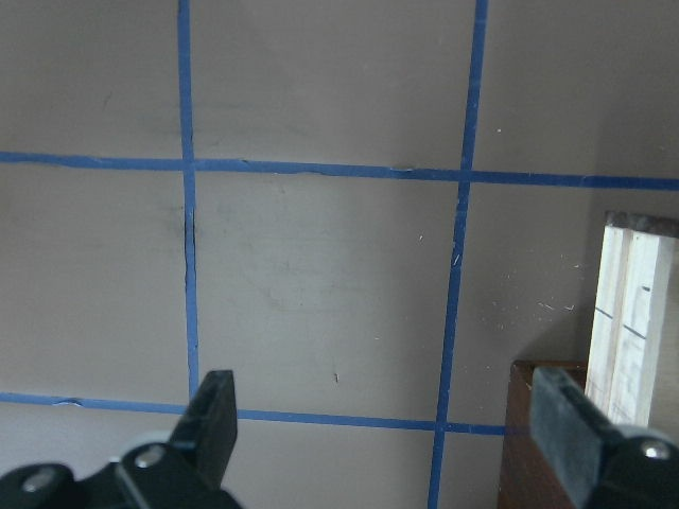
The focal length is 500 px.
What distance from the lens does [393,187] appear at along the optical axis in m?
0.426

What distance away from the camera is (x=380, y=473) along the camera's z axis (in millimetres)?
486

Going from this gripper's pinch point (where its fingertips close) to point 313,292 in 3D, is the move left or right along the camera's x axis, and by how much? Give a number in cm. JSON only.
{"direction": "left", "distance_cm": 4.3}

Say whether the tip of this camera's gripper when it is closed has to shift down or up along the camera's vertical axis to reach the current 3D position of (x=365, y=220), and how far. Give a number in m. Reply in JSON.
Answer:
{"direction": "up", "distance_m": 0.068}

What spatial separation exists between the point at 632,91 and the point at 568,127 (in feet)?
0.187

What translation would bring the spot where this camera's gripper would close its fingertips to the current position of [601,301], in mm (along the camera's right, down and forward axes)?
(152, -7, 160)

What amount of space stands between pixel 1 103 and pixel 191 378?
0.964 feet

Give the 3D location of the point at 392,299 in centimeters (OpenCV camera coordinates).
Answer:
(4.0, 4.2, 44.8)

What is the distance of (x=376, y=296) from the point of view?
44.8 cm

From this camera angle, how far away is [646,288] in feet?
0.880

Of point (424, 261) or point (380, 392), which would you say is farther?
point (380, 392)

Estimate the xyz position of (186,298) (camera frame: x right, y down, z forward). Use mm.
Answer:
(-149, 42, 456)

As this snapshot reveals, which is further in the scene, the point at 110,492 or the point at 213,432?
the point at 213,432

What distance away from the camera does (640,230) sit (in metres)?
0.274

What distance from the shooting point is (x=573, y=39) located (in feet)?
1.295

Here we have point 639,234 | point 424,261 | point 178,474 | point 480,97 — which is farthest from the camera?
point 424,261

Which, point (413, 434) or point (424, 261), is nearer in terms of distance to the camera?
point (424, 261)

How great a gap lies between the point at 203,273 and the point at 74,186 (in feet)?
0.444

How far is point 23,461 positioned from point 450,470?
1.414 feet

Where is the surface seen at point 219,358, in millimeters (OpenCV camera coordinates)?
(-122, 100, 468)

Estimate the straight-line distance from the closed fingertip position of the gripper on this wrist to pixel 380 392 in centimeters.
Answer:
32.3

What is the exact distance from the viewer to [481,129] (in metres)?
0.412

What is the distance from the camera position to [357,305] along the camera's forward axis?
0.450m

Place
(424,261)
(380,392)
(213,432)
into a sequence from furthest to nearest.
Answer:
(380,392) → (424,261) → (213,432)

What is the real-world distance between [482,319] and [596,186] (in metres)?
0.150

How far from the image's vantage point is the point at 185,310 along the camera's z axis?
459 millimetres

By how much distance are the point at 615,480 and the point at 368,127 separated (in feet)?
1.192
